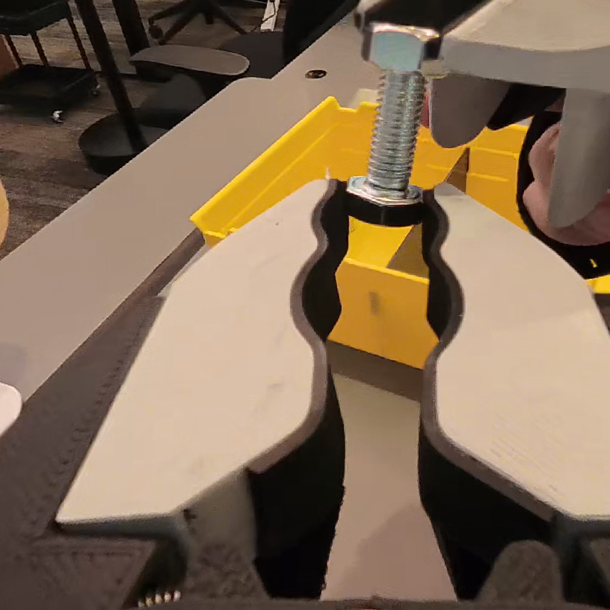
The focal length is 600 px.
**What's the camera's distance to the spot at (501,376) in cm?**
7.9 centimeters

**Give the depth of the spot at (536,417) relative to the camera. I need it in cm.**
7.3 centimeters

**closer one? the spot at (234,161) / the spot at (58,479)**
the spot at (58,479)

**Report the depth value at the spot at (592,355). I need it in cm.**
8.0 centimeters

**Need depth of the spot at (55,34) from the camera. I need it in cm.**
334.5 centimeters

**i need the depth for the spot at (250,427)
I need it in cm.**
7.8 centimeters

